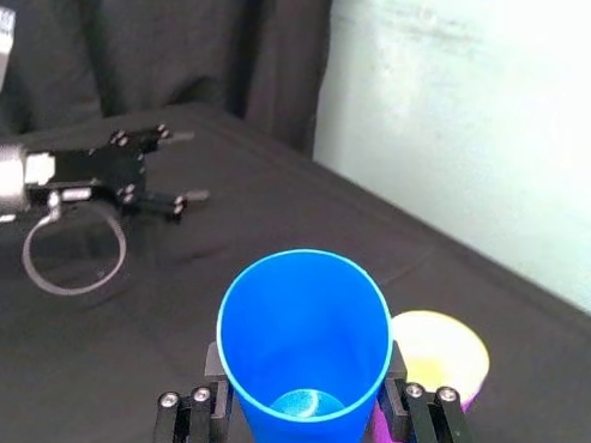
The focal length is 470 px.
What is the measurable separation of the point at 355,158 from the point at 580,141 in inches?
17.97

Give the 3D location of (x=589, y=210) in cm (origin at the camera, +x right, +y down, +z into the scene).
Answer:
(41.5, -1.6, 68.3)

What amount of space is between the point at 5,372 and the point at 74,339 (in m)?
0.056

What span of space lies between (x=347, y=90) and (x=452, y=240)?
0.533m

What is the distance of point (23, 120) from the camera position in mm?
756

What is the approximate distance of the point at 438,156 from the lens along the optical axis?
2.821ft

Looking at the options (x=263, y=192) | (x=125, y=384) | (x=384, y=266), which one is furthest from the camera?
(x=263, y=192)

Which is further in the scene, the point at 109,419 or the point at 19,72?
the point at 19,72

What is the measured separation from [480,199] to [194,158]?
48.4cm

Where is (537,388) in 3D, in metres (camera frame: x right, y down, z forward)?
(0.194, 0.134, 0.389)

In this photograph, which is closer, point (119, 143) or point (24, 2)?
point (119, 143)

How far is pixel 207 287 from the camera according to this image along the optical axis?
46.7 cm

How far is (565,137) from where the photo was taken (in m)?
0.679

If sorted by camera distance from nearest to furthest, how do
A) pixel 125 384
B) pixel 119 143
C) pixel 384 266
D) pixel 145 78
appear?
pixel 125 384 → pixel 119 143 → pixel 384 266 → pixel 145 78

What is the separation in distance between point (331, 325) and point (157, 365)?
24.2 centimetres

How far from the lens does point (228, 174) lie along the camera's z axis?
26.31 inches

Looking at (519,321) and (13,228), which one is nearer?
(519,321)

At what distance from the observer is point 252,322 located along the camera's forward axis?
0.606 feet

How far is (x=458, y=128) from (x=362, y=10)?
298 millimetres

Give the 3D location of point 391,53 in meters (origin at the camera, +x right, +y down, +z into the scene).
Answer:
(0.177, -0.312, 0.873)

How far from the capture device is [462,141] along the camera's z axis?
81.2cm

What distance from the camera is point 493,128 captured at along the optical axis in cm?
76.0

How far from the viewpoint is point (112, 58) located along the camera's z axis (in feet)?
2.591
